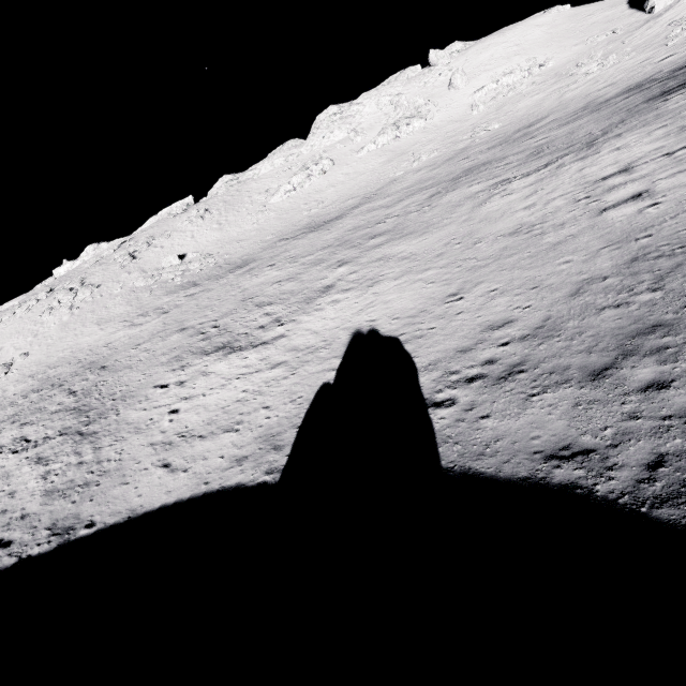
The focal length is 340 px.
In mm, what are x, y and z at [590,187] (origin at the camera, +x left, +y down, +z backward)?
(-11525, -7275, -16000)

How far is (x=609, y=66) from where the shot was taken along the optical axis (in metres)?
38.8

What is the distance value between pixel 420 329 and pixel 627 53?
49.4 metres

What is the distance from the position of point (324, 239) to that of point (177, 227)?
34.0 meters

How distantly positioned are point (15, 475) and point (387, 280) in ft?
72.1

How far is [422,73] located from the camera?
63.6 metres

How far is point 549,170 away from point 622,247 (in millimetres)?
11343

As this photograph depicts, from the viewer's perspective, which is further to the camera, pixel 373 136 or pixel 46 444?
pixel 373 136

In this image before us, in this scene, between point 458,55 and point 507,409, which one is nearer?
point 507,409

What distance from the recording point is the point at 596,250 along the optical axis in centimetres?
1235

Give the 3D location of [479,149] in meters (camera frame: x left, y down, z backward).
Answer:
(-14.95, -21.17, -37.53)

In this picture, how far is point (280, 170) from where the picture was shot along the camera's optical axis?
61.5 m

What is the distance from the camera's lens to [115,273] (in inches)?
1845

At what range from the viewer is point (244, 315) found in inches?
974

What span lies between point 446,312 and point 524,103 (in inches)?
1772

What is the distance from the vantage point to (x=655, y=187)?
13.2m

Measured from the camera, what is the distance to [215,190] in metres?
66.0

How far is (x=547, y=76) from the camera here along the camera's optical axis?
45.3m

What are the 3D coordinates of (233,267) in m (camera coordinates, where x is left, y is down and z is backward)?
(12.51, -8.61, -39.06)

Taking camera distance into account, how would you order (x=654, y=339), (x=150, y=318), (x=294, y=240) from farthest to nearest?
(x=294, y=240), (x=150, y=318), (x=654, y=339)

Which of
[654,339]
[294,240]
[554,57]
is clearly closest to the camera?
[654,339]

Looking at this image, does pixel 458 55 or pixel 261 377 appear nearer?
pixel 261 377

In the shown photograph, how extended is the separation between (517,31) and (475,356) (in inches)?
2923
